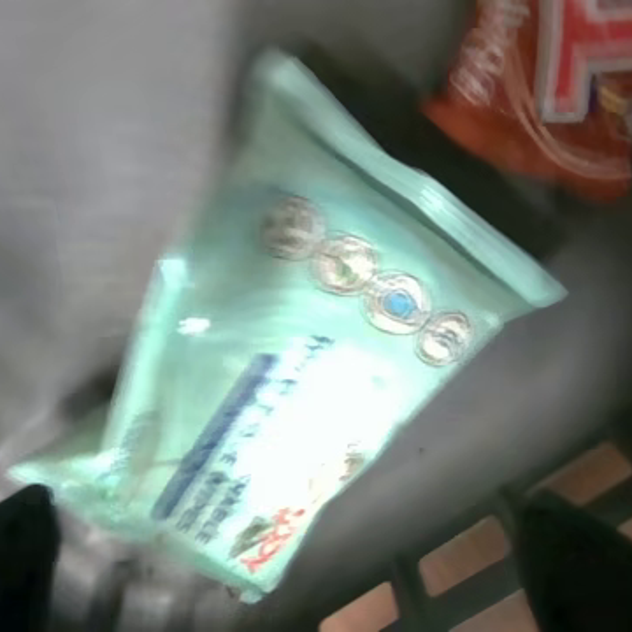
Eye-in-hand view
- If you listed the objects in the order a Hebrew reader scans a line, which comes last, the red packet at pixel (560, 72) or the pale green pouch?
- The pale green pouch
- Which way, right or left in the camera's view, would the pale green pouch move if kicked on the side turned away from the red packet at pixel (560, 72)?
- Right
- If you convert top-origin pixel y to y-up coordinates using y' = height - y, which has the smaller y', the pale green pouch or the red packet at pixel (560, 72)?
- The pale green pouch
- If y counts upward from the bottom of the image, does min(y of the red packet at pixel (560, 72), y of the pale green pouch) equal the y of the red packet at pixel (560, 72)?
- No
